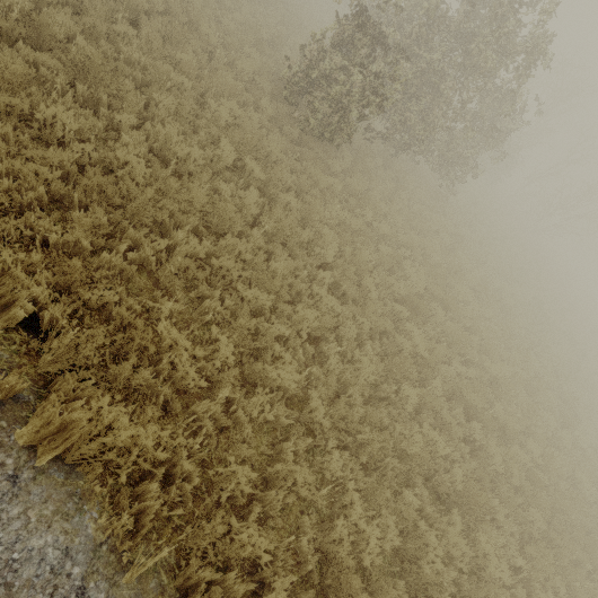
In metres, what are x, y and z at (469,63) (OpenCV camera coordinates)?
(5.30, -7.29, 10.94)

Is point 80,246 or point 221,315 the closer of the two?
point 80,246

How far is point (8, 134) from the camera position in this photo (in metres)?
4.58

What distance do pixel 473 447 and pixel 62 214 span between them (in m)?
9.19

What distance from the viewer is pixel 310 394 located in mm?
5920

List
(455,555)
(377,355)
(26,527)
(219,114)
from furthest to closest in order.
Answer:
(219,114)
(377,355)
(455,555)
(26,527)

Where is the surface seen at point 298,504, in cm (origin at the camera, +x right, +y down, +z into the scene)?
(0, 258, 460)

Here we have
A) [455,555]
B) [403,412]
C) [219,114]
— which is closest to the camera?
[455,555]

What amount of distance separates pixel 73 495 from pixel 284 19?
806 inches

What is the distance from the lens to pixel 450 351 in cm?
984

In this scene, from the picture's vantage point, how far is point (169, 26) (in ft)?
29.3

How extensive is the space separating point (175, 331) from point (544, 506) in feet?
28.8

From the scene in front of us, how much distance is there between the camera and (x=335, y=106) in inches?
394

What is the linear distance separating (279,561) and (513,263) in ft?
71.8

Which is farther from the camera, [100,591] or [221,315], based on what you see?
[221,315]

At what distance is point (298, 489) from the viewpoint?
4576 mm

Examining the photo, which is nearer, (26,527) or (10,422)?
(26,527)

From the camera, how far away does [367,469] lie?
604 centimetres

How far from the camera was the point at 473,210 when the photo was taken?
22.2 meters

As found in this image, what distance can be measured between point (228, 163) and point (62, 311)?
4515mm

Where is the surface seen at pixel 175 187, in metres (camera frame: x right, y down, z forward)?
(-1.94, -1.76, 5.67)

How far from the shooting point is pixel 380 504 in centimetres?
543
